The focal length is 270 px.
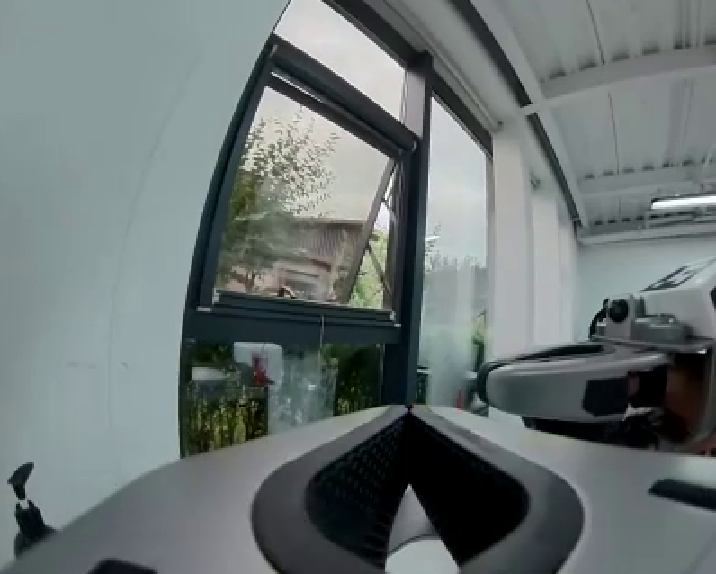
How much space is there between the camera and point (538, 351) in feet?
0.54

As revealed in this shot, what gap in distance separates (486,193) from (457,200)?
498 millimetres

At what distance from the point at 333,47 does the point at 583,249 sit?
4.14m

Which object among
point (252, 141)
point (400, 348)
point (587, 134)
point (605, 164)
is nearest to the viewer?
point (252, 141)

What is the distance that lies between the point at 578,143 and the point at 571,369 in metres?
3.10

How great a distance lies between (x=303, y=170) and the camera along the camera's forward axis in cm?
88.7

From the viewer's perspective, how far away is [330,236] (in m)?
0.96

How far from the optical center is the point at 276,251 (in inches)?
32.58

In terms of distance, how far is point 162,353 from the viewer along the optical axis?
367 millimetres

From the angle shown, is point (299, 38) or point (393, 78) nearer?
point (299, 38)

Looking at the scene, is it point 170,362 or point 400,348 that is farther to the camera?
point 400,348

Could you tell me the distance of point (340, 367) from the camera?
1035 mm

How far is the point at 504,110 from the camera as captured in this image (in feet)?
4.96

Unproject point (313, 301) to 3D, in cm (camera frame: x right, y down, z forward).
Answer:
(-13.4, 4.4, 83.0)

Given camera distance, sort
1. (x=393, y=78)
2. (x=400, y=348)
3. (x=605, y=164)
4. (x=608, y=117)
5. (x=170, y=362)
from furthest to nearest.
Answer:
1. (x=605, y=164)
2. (x=608, y=117)
3. (x=393, y=78)
4. (x=400, y=348)
5. (x=170, y=362)

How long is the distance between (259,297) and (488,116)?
1.86m

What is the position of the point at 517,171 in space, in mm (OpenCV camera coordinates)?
(1042, -780, 1520)

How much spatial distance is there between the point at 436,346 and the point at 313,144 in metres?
1.21

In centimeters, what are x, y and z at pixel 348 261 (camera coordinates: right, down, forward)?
(-3.7, -9.3, 99.8)

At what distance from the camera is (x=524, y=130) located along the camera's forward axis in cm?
157.0

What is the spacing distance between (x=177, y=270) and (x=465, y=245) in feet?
5.40

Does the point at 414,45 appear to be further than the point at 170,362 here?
Yes

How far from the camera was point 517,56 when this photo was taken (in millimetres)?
1131
